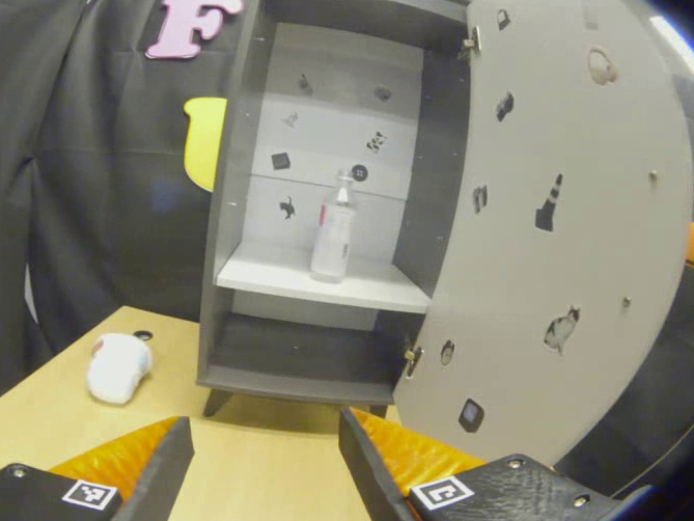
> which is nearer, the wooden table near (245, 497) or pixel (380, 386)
The nearer one is the wooden table near (245, 497).
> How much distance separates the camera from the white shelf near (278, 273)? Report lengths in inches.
Around 21.9 in.
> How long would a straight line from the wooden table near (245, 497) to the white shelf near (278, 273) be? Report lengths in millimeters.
449 mm
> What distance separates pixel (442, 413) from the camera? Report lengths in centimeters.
Around 40.4 cm.
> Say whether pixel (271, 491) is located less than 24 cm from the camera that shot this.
No
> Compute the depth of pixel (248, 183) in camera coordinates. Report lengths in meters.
Depth: 0.682 m.
